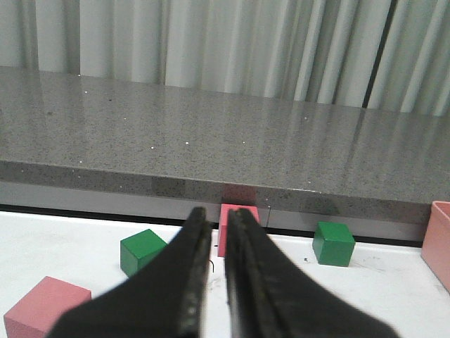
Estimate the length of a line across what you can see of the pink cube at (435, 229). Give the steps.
Actual span ≈ 11.5 cm
Opposite edges: (435, 201), (435, 274)
Span in the image = 274 - 201 = 73 px
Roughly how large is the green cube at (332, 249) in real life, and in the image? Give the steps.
Actual span ≈ 6.7 cm
Opposite edges: (331, 265), (336, 223)
Span in the image = √((336 - 331)² + (265 - 223)²) = 42 px
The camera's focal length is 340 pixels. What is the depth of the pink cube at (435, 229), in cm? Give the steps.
Depth = focal length × actual span / span in the image = 340 × 11.5 / 73 = 53.6 cm
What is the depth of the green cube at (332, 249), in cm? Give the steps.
Depth = focal length × actual span / span in the image = 340 × 6.7 / 42 = 54.2 cm
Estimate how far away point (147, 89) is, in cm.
107.8
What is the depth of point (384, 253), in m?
0.598
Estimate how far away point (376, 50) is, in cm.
111.3
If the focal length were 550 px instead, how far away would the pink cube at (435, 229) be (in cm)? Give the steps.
Depth = focal length × actual span / span in the image = 550 × 11.5 / 73 = 86.6 cm
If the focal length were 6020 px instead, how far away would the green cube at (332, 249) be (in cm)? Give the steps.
Depth = focal length × actual span / span in the image = 6020 × 6.7 / 42 = 960.3 cm
